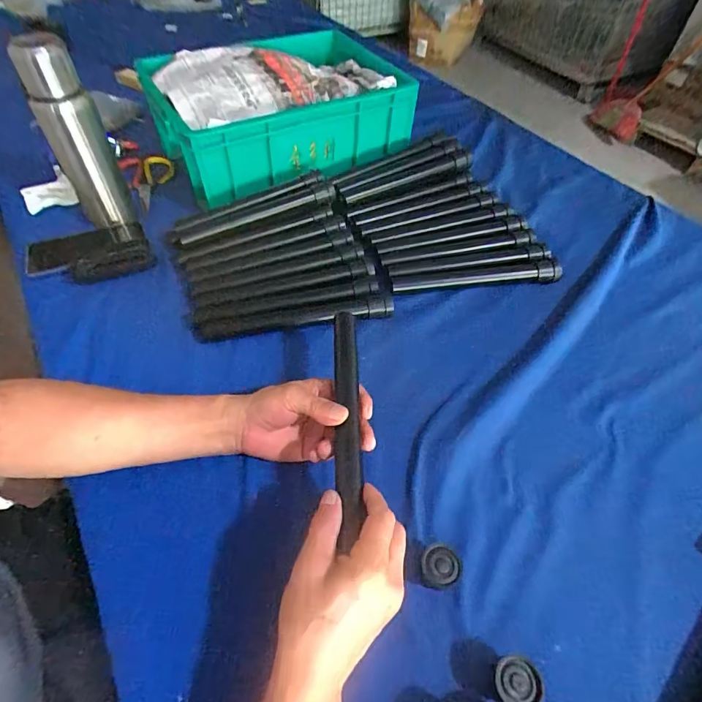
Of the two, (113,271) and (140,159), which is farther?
(140,159)

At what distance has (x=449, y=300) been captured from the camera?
0.59 m

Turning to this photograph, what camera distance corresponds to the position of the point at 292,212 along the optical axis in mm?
643

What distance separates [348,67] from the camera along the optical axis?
2.465 feet

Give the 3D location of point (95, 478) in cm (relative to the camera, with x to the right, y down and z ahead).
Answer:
(-24.7, 12.3, 41.5)

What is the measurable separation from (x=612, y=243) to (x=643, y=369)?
24.9 centimetres

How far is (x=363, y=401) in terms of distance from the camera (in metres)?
0.41

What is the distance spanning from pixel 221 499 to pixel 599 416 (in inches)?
16.65

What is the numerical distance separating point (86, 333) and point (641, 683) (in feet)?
2.33

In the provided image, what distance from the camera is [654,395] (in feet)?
1.66

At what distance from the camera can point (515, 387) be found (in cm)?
50.1

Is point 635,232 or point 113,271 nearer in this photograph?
point 113,271

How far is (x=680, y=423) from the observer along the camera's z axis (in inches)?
18.94

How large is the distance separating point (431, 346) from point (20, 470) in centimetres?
43.7

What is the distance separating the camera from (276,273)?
1.954ft

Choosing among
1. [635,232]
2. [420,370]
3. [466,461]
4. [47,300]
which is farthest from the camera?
[635,232]

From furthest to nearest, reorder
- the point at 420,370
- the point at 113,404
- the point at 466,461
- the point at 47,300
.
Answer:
the point at 47,300 > the point at 420,370 > the point at 466,461 > the point at 113,404

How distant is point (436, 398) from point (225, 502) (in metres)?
0.25

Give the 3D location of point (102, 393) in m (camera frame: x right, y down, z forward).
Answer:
(-0.237, 0.040, 0.410)

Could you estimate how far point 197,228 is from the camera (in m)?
0.61

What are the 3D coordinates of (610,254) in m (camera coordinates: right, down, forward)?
(0.401, -0.149, 0.664)

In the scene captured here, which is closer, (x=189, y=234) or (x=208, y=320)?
(x=208, y=320)

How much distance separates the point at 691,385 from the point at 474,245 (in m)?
0.33
